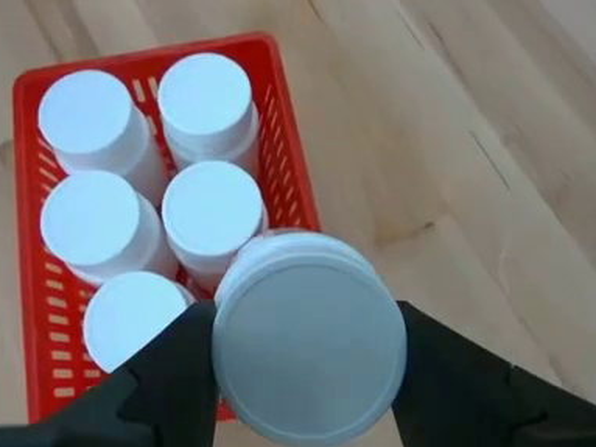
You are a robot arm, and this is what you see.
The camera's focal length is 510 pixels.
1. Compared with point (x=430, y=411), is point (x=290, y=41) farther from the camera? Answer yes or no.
yes
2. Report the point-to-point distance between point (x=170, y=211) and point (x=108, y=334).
approximately 47 millimetres
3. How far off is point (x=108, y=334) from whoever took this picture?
approximately 159 millimetres
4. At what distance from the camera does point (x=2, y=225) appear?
approximately 241 millimetres
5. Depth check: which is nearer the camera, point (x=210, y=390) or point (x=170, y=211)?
point (x=210, y=390)
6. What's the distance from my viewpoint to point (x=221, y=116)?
approximately 187 millimetres
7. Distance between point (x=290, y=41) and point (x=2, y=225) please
approximately 182 millimetres
